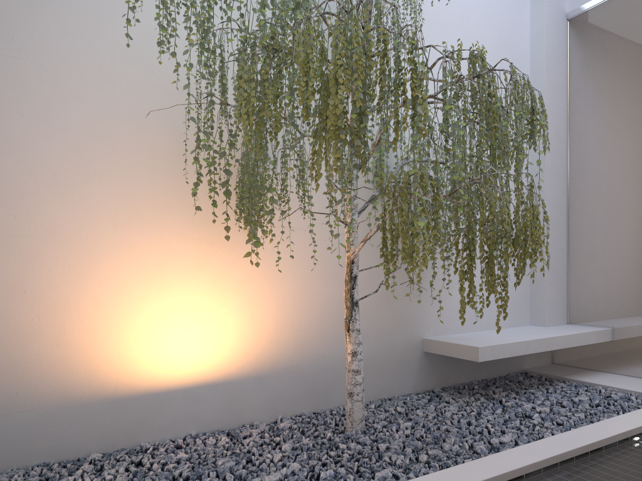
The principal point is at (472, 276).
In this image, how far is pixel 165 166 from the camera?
300 cm

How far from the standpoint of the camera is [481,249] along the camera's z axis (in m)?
2.49

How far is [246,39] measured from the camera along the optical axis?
101 inches

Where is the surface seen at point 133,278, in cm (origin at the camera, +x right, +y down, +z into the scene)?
(-185, 1, 291)

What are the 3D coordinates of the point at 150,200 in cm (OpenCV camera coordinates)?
(-180, -43, 295)

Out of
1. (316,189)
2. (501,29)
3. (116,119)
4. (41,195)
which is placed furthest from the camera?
(501,29)

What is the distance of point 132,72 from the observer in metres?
2.89

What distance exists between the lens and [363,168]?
226cm

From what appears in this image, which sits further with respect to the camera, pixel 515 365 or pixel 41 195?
pixel 515 365

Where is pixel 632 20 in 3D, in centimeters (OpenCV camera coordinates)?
(128, -207, 427)

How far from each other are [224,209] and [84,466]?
1.52 m

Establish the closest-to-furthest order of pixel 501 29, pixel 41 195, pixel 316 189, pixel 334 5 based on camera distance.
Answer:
pixel 316 189 → pixel 41 195 → pixel 334 5 → pixel 501 29

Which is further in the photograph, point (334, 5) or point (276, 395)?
point (334, 5)

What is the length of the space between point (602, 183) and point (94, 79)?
3580 mm

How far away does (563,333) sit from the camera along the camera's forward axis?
13.7 ft

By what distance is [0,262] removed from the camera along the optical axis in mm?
2566

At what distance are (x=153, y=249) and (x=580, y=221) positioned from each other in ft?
10.8

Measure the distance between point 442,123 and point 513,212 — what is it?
62 cm

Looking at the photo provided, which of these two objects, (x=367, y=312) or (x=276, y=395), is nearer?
(x=276, y=395)

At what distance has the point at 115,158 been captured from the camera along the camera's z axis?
9.35 ft

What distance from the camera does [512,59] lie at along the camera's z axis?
4.64 m

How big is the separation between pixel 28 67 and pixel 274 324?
1.83m

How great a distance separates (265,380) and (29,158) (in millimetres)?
1715
